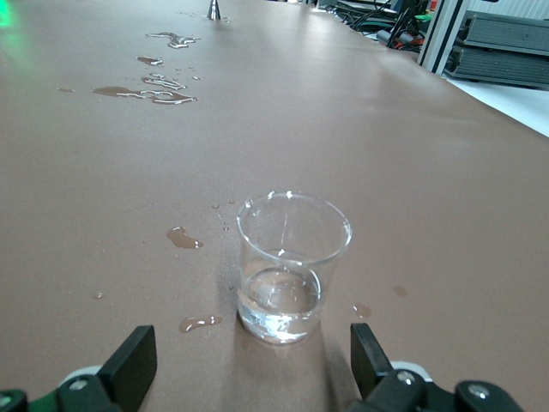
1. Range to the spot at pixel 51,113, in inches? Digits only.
13.6
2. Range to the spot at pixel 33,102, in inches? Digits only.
14.2
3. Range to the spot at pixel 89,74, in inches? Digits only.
17.8
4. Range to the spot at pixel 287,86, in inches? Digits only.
20.0
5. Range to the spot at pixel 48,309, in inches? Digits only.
6.6
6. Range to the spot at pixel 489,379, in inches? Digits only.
6.4
